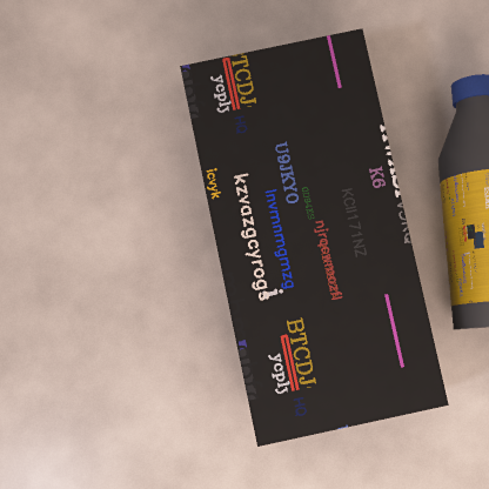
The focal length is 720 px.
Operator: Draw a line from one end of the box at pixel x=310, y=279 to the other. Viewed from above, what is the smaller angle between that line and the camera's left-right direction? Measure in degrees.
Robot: 79
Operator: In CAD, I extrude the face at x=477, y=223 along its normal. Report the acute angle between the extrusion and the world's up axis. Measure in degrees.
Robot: 27
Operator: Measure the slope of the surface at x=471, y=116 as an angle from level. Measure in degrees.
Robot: 36
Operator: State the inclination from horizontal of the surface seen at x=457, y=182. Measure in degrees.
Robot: 49
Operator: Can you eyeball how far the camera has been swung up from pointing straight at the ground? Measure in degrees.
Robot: 10
